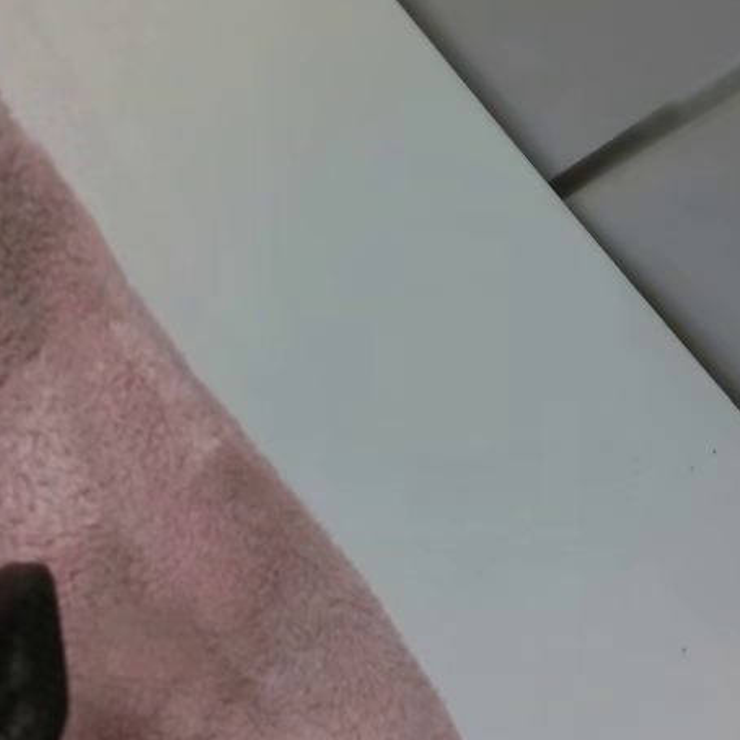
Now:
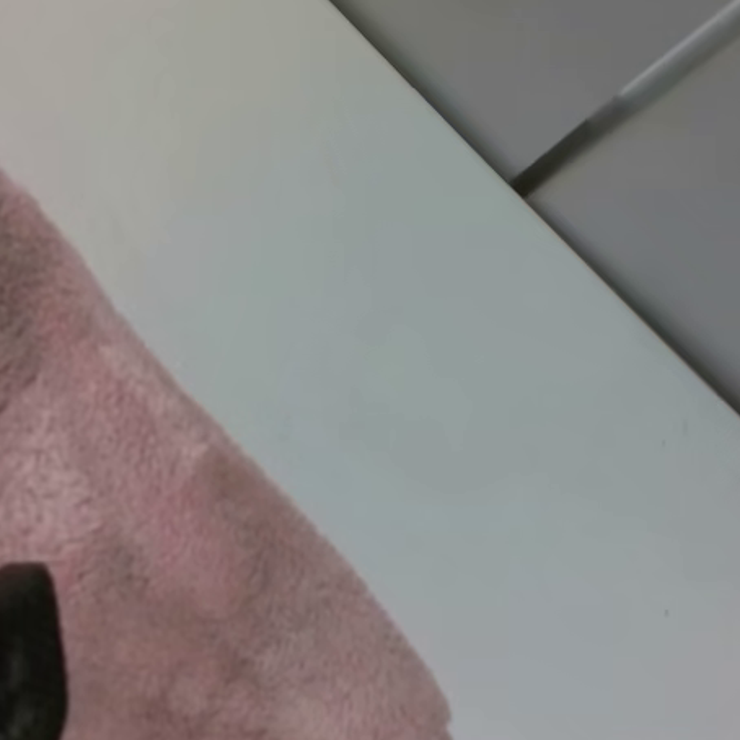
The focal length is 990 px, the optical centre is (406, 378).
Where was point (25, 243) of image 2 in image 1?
[37, 203]
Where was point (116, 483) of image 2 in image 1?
[118, 474]
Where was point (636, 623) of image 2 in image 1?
[647, 658]
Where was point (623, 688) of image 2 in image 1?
[630, 727]
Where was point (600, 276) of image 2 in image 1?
[633, 289]
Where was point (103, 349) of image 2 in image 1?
[114, 326]
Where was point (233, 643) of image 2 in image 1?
[235, 659]
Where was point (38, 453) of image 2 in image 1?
[36, 435]
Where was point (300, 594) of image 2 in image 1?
[311, 610]
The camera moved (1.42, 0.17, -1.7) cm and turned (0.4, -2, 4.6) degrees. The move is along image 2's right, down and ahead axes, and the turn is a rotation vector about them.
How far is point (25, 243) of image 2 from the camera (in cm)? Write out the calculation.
In image 1: (37, 203)
Lens distortion: small
Corrected for the turn = (37, 203) rotated by (-0.4, 2, -4.6) degrees = (64, 241)
Parallax in x = 64 - 25 = 39 px
Pixels from centre = 64 - 406 = -342 px
Depth = (focal length * move right - pixels from centre * move ahead) / parallax = (990 * 1.42 - (-342) * (-1.7)) / 39 = (1405.8 - 581.4) / 39 = 824.4 / 39 = 21.1 cm
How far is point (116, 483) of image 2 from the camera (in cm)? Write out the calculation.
In image 1: (118, 474)
Lens distortion: small
Corrected for the turn = (118, 474) rotated by (-0.4, 2, -4.6) degrees = (164, 501)
Parallax in x = 164 - 116 = 48 px
Pixels from centre = 164 - 406 = -242 px
Depth = (focal length * move right - pixels from centre * move ahead) / parallax = (990 * 1.42 - (-242) * (-1.7)) / 48 = (1405.8 - 411.4) / 48 = 994.4 / 48 = 20.7 cm
